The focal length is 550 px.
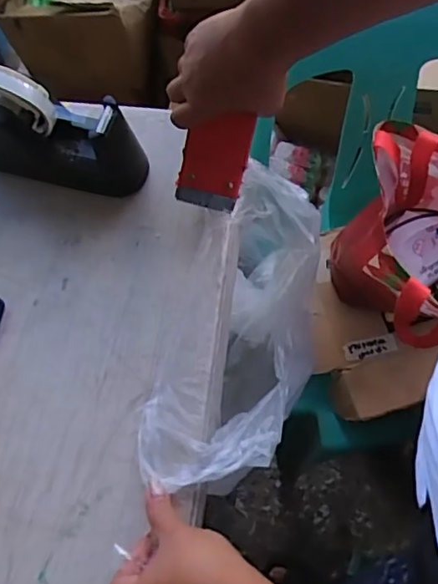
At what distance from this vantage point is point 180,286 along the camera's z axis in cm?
53.0

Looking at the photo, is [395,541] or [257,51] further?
[395,541]

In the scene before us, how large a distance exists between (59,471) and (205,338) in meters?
0.16

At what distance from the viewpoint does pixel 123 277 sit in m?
0.54

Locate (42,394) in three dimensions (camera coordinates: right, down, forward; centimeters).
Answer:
(-15.2, 8.7, 51.1)

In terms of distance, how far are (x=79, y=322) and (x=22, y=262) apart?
3.51 inches

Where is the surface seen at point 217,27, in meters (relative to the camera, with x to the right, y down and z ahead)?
(-0.001, -0.196, 0.392)

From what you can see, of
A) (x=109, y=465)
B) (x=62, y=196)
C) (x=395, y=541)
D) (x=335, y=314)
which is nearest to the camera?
(x=109, y=465)

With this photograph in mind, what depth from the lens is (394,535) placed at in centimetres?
111.4

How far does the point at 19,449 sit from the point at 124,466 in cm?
9.1

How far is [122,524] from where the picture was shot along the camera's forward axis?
18.73 inches

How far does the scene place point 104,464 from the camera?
490mm

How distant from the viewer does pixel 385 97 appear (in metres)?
0.70

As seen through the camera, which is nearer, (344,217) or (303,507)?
(344,217)

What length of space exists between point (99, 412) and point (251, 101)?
11.52 inches

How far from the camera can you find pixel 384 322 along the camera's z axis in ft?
2.52

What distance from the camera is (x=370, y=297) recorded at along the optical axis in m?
0.74

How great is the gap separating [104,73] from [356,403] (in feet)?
2.80

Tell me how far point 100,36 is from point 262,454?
3.059ft

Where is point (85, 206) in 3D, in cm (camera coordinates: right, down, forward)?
(-13.2, -8.6, 56.0)

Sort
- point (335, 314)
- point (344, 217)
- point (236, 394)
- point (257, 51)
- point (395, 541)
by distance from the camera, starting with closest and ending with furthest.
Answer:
point (257, 51) → point (236, 394) → point (335, 314) → point (344, 217) → point (395, 541)

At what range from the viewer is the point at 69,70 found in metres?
1.16

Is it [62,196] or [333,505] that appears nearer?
[62,196]
